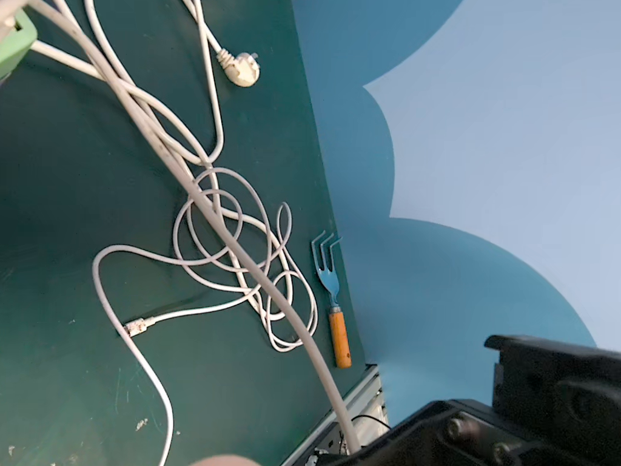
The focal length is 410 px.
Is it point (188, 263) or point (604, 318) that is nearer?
point (188, 263)

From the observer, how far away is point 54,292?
0.251m

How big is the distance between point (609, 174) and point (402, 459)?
60.6 cm

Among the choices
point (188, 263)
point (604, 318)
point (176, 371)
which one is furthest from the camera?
point (604, 318)

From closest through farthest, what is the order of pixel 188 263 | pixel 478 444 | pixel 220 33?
pixel 478 444 < pixel 188 263 < pixel 220 33

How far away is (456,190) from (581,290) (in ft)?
0.681

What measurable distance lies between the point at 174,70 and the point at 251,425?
0.356m

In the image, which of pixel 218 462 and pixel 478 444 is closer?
pixel 218 462

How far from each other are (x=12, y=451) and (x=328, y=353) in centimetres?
45.6

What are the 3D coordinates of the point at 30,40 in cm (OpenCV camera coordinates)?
(-15.1, -9.7, 20.6)

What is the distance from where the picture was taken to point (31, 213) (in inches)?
9.79

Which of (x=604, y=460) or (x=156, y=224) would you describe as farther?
(x=156, y=224)

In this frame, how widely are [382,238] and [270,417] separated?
0.380m

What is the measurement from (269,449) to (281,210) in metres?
0.284

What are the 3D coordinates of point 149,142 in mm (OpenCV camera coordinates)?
(-143, -73, 346)

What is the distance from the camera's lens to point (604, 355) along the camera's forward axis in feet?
0.468

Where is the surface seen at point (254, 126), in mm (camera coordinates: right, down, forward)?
(-79, -125, 541)

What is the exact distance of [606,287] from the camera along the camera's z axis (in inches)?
25.34

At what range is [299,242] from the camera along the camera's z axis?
59.5cm

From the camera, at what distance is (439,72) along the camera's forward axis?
69.7 centimetres

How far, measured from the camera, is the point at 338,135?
2.461ft

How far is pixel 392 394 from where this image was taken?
2.485 feet

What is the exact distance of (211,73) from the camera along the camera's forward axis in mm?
464
